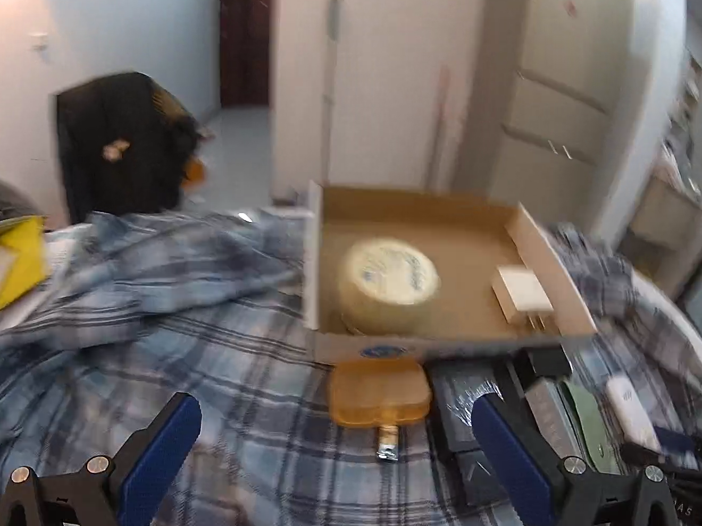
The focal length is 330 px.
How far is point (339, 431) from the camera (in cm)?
19.1
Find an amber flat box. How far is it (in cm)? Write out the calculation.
Pixel: (378, 393)
Edges: (328, 394), (431, 391)
Apparent size = sqrt((431 - 328)**2 + (394 - 391)**2) = 103 px
True size ~ 6.3 cm
Distance = focal length * true size / apparent size = 330 * 6.3 / 103 = 20.2 cm
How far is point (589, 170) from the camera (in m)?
1.020
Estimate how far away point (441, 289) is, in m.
0.282
